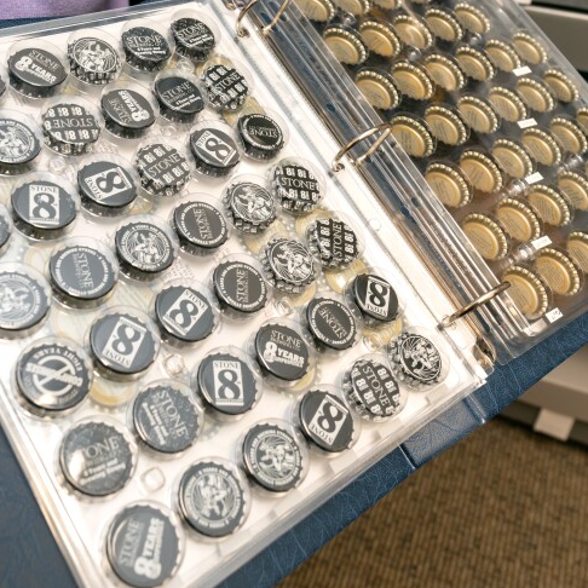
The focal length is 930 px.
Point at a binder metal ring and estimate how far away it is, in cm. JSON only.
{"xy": [474, 305], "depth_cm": 42.0}
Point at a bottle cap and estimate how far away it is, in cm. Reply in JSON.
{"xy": [144, 546], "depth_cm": 31.7}
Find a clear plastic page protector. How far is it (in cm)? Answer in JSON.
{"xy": [477, 139], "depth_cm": 49.9}
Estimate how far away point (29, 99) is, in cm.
38.2
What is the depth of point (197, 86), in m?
0.420
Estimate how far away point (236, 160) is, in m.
0.405
